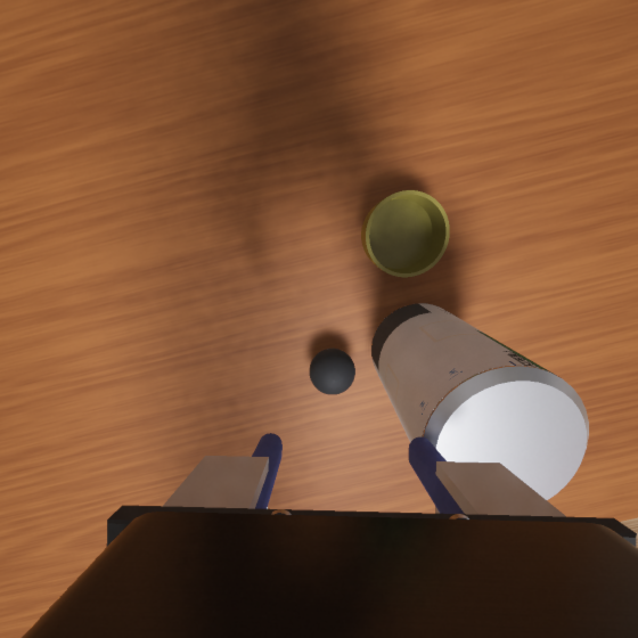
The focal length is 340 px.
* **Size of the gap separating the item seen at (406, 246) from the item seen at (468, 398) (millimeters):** 23 millimetres
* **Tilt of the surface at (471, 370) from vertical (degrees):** 1 degree
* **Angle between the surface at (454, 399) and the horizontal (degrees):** 46 degrees
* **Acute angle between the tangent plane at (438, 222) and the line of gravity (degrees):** 2 degrees
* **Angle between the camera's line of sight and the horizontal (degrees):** 76 degrees
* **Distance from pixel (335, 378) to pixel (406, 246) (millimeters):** 97 millimetres
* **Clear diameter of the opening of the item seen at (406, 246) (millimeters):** 45 millimetres
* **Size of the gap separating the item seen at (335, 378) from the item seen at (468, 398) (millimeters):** 14 millimetres
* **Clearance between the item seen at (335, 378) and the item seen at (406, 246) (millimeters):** 60 millimetres
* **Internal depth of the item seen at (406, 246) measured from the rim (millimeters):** 21 millimetres
